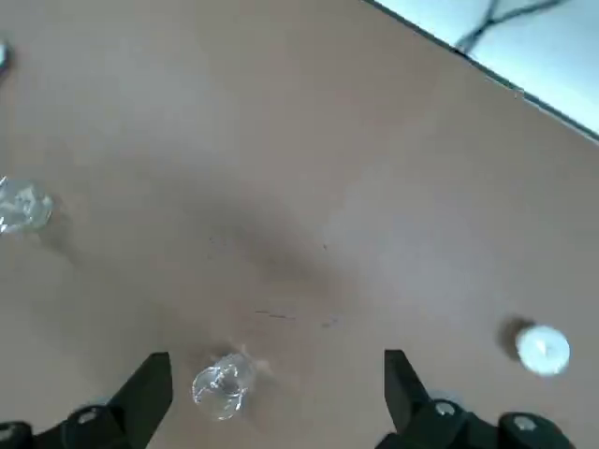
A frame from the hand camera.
Input: I'd like the distance from the camera to the surface at (183, 144). [cm] Tell me briefly.
Output: It's about 51.5 cm away.
Input: Find the depth of the surface at (212, 162). [cm] Tell me briefly.
Output: The camera is 50.6 cm from the surface at (212, 162).
Input: depth from camera for the surface at (298, 282)
[cm] Tell me briefly.
Output: That's 47.6 cm.
Input: From the surface at (579, 402), how far is the surface at (550, 203) (cm)? Tell me briefly.
Output: Looks like 23.4 cm.
Input: I need to know if the surface at (495, 109) is closer than 100 cm to the camera. Return a boolean.
Output: True
